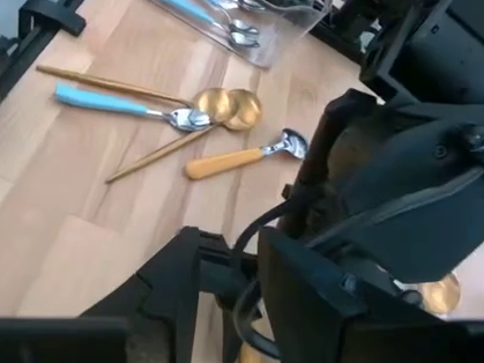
Given the smooth light-blue handle located at (82, 98) and the gold spoon located at (244, 99), the closer one to the gripper is the smooth light-blue handle.
